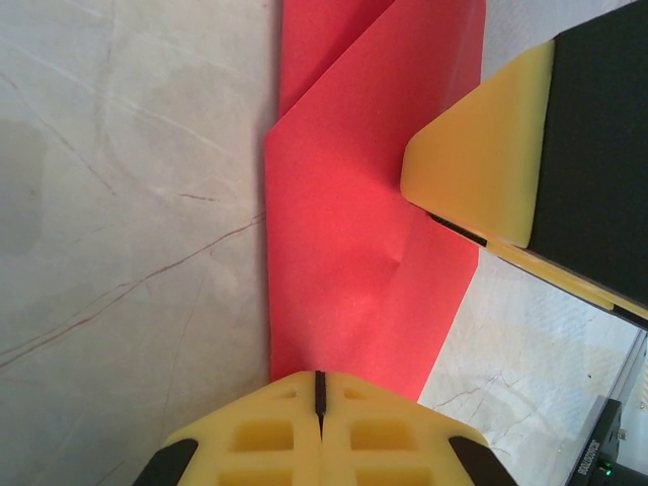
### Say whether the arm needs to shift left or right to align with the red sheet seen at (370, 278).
Right!

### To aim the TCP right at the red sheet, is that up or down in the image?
The gripper should go up.

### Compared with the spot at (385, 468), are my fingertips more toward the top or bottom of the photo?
The fingertips are closer to the top edge than the spot at (385, 468).

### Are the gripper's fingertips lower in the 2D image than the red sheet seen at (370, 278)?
Yes.

